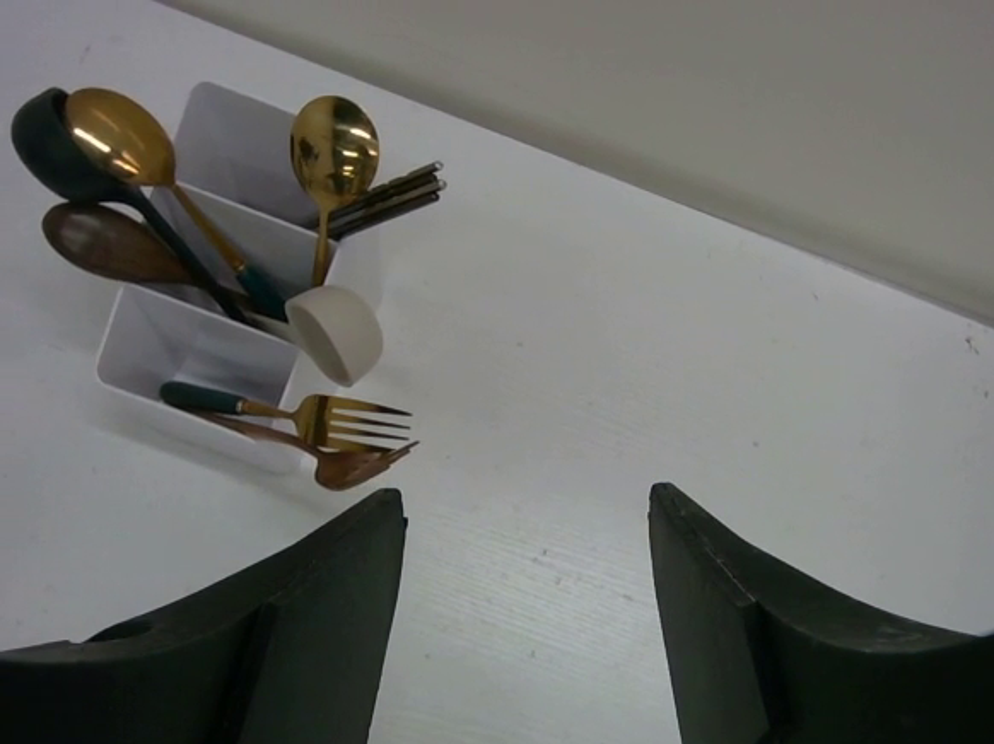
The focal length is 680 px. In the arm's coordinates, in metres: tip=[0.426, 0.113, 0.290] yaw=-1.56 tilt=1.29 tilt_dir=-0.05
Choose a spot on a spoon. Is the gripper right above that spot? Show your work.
Spoon: pixel (332, 144)
Where the gripper would land: (461, 628)
Gap right in the picture ≈ -0.072 m
Gap up in the picture ≈ 0.183 m
Picture right, in the arm's axes = (cos(yaw), sin(yaw)) = (cos(-1.56), sin(-1.56)) = (0.011, -1.000)
Picture up, in the arm's axes = (-sin(yaw), cos(yaw)) = (1.000, 0.011)
Move = gap right × picture right + gap up × picture up = -0.072 × (0.011, -1.000) + 0.183 × (1.000, 0.011) = (0.182, 0.074) m
New position = tip + move = (0.426, 0.113) + (0.182, 0.074) = (0.608, 0.187) m
Length of the move = √(0.182² + 0.074²) = 0.196 m
Lined up (within 0.02 m)? 0.196 ≥ 0.02, so no
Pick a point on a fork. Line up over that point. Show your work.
Fork: pixel (325, 418)
Where the gripper would land: (461, 628)
Gap right in the picture ≈ -0.070 m
Gap up in the picture ≈ 0.078 m
Picture right, in the arm's axes = (cos(yaw), sin(yaw)) = (cos(-1.56), sin(-1.56)) = (0.011, -1.000)
Picture up, in the arm's axes = (-sin(yaw), cos(yaw)) = (1.000, 0.011)
Move = gap right × picture right + gap up × picture up = -0.070 × (0.011, -1.000) + 0.078 × (1.000, 0.011) = (0.077, 0.071) m
New position = tip + move = (0.426, 0.113) + (0.077, 0.071) = (0.503, 0.184) m
Length of the move = √(0.077² + 0.071²) = 0.105 m
Lined up already (within 0.02 m)? 0.105 ≥ 0.02, so no
